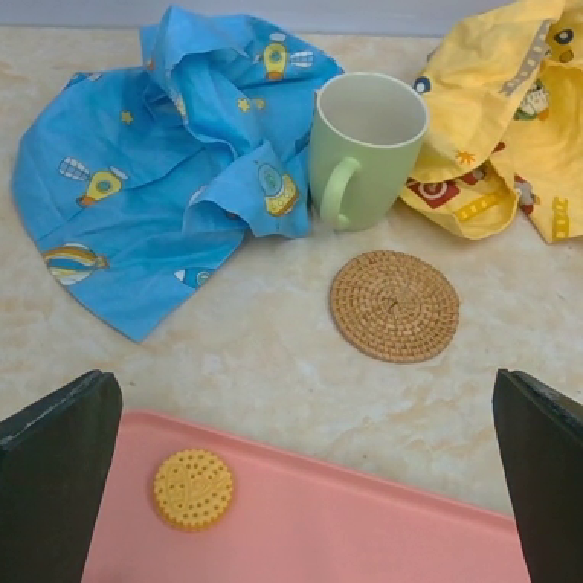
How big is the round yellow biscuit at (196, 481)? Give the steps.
Physical size ≈ 4.7 cm
Opposite edges: (174, 526), (211, 452)
Size in pixels = sqrt((211 - 174)^2 + (526 - 452)^2) = 83 px
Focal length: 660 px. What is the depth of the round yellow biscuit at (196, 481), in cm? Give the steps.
Distance = focal length * physical size / size in pixels = 660 * 4.7 / 83 = 37.4 cm
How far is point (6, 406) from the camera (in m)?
0.415
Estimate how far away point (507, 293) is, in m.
0.518
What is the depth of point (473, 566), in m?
0.391
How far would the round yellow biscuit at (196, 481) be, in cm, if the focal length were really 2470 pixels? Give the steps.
Distance = focal length * physical size / size in pixels = 2470 * 4.7 / 83 = 139.9 cm
